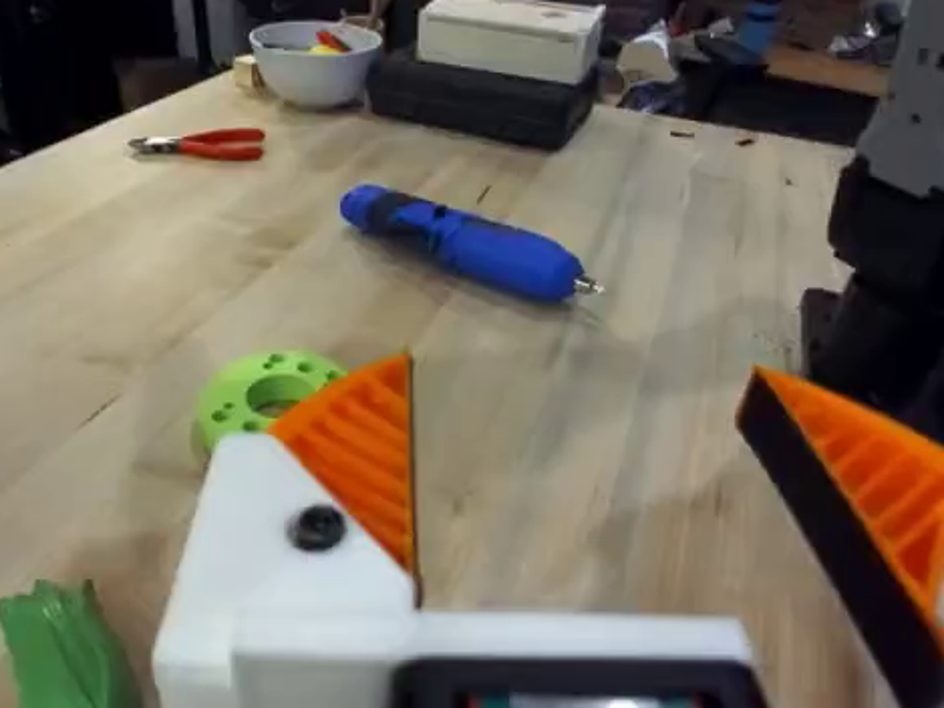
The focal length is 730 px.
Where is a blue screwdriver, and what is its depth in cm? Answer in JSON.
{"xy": [514, 258], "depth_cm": 52.0}
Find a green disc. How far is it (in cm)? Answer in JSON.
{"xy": [272, 379], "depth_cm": 42.3}
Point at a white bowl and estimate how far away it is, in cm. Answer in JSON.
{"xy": [317, 81], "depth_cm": 81.5}
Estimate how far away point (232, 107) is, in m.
0.86
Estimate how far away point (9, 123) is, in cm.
256.6
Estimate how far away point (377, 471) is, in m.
0.16
